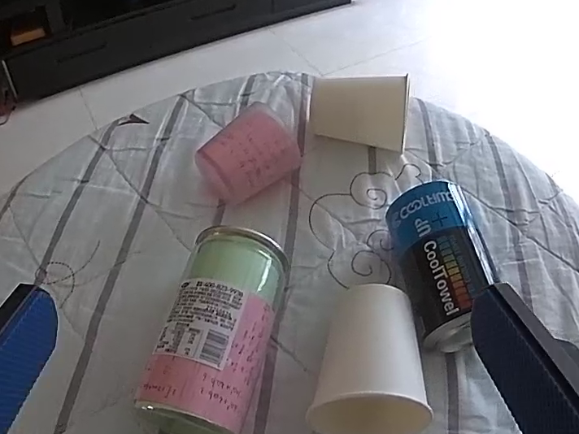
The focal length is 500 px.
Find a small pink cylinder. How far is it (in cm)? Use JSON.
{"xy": [255, 149], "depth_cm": 39.8}
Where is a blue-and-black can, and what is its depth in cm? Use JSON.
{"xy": [441, 252], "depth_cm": 31.4}
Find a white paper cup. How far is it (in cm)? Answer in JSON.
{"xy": [368, 384], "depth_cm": 24.1}
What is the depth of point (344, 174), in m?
0.444
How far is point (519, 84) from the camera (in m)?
1.741
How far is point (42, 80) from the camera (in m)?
1.609
